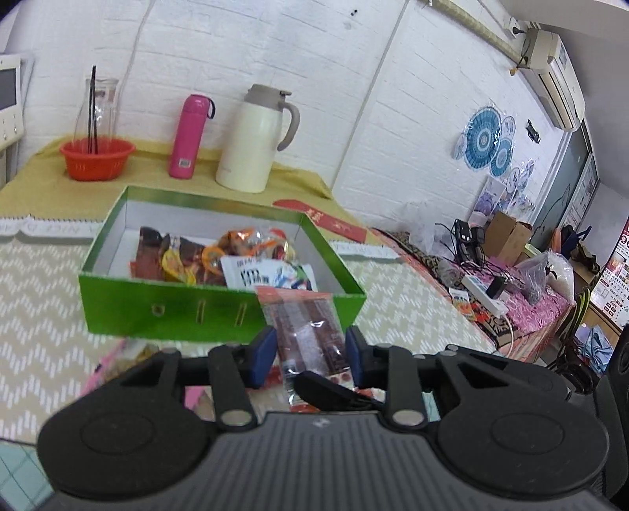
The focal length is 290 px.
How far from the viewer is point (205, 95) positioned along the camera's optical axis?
59.0 cm

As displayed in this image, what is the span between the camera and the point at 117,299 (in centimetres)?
19.4

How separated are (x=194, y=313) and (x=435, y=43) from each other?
107.4 cm

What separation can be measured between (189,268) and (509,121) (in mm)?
1540

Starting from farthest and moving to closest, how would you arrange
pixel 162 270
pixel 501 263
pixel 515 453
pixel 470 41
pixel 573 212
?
pixel 573 212 → pixel 501 263 → pixel 470 41 → pixel 162 270 → pixel 515 453

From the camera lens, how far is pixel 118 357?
0.181 metres

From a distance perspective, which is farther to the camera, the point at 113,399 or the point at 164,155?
the point at 164,155

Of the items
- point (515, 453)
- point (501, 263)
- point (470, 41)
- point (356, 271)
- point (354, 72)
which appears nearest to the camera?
point (515, 453)

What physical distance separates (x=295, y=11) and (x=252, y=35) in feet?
0.441

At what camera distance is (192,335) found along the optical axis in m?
0.245

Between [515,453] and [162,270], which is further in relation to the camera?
[162,270]

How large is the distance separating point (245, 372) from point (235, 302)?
156 mm

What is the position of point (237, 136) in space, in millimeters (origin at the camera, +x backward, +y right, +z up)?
(-611, -201, 286)

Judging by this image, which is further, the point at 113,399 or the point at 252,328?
the point at 252,328

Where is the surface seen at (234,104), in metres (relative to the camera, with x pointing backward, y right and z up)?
(-0.639, -0.227, 0.395)

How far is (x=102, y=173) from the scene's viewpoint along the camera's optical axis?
17.19 inches

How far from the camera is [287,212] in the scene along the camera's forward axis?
0.443m

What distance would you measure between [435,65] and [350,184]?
54.8 cm

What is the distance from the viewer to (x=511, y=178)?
4.592 ft

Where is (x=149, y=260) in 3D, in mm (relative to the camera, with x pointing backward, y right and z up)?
(-269, -185, 1)

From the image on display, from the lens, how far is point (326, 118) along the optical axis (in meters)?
0.776

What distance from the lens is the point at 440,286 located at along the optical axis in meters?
0.795

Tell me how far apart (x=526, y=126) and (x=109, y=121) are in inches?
71.76
